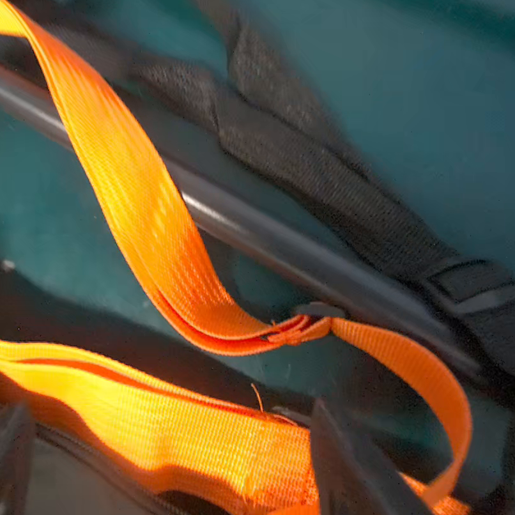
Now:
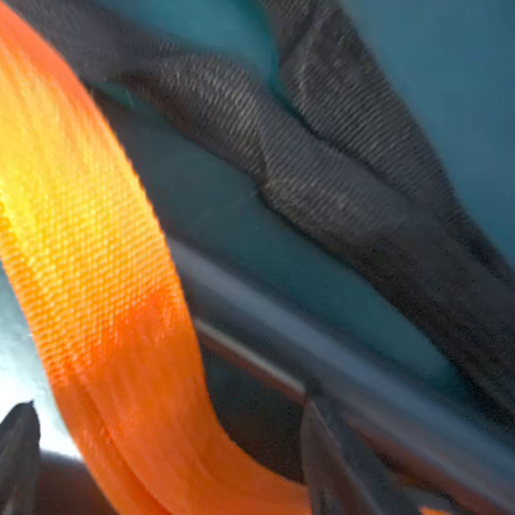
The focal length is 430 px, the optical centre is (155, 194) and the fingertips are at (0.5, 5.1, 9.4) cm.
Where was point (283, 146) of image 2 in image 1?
[229, 112]
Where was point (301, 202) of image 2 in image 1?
[240, 143]
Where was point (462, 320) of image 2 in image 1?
[347, 214]
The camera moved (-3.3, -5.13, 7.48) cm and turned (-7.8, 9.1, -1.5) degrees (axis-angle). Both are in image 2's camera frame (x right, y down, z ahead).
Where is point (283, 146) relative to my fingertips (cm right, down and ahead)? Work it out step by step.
Same point in image 1: (229, 112)
Lens distortion: small
Without the rotation = (229, 112) rotated by (7.8, -9.1, 1.5) degrees = (164, 52)
Disparity in x = 164 − 283 = -119 px
Pixels from centre = 164 − 155 = 9 px
Depth = (focal length × move right − pixels from centre × move ahead) ÷ disparity = (430 × (-3.3) − 9 × 7.48) ÷ (-119) = (-1419 − 67.32) ÷ (-119) = -1486.32 ÷ (-119) = 12.5 cm
Right of the camera = (x − centre x) × depth ÷ focal length = (283 − 155) × 12.5 ÷ 430 = 3.7 cm
Down from the camera = (y − centre y) × depth ÷ focal length = (146 − 194) × 12.5 ÷ 430 = -1.4 cm
Offset = (right, down, depth) − fingertips = (3.7, -1.4, 12.5) − (0.5, 5.1, 9.4) = (3.2, -6.5, 3.1) cm
Between the fingers? no
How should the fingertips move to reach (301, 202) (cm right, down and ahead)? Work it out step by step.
Same point in image 1: (240, 143)
Lens distortion: small
Without the rotation = (240, 143) rotated by (7.8, -9.1, 1.5) degrees = (174, 85)
Disparity in x = 174 − 301 = -127 px
Pixels from centre = 174 − 155 = 19 px
Depth = (focal length × move right − pixels from centre × move ahead) ÷ disparity = (430 × (-3.3) − 19 × 7.48) ÷ (-127) = (-1419 − 142.12) ÷ (-127) = -1561.12 ÷ (-127) = 12.3 cm
Right of the camera = (x − centre x) × depth ÷ focal length = (301 − 155) × 12.3 ÷ 430 = 4.2 cm
Down from the camera = (y − centre y) × depth ÷ focal length = (202 − 194) × 12.3 ÷ 430 = 0.2 cm
Offset = (right, down, depth) − fingertips = (4.2, 0.2, 12.3) − (0.5, 5.1, 9.4) = (3.7, -4.9, 2.9) cm
Between the fingers? no
